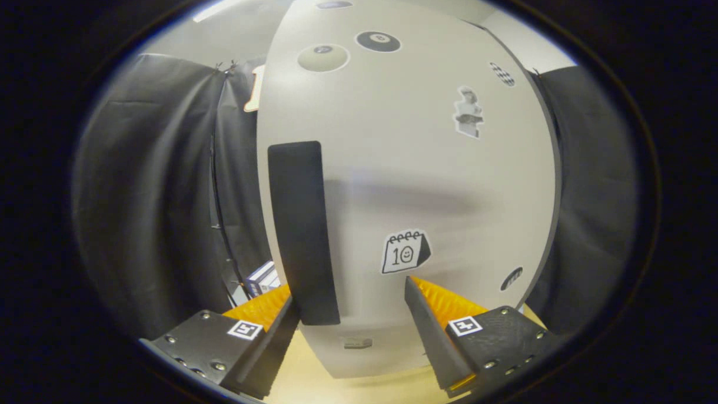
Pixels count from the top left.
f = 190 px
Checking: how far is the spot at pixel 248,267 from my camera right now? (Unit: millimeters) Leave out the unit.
770
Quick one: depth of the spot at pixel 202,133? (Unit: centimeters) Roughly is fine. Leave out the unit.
58
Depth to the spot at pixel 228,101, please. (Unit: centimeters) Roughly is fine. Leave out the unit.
66
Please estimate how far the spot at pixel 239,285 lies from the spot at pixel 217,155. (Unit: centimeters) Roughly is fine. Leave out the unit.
76
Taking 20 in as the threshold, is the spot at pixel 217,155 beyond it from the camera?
yes
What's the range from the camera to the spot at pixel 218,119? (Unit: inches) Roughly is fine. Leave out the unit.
26
